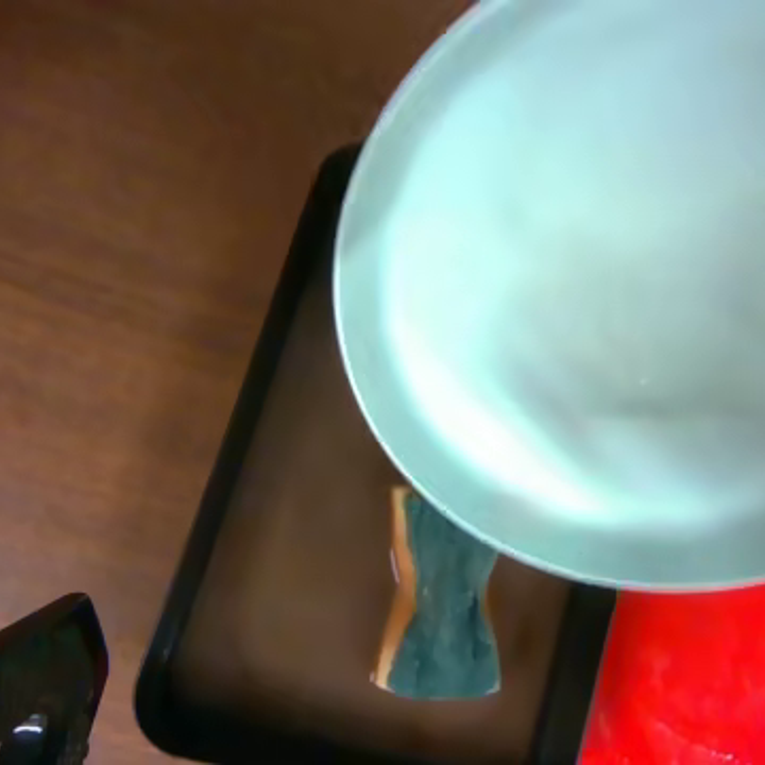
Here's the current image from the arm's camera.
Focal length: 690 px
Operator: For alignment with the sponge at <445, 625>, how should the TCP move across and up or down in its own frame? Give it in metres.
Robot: Left by 0.001 m, down by 0.157 m
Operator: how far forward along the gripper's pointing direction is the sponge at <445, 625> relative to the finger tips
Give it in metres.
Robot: Around 0.155 m
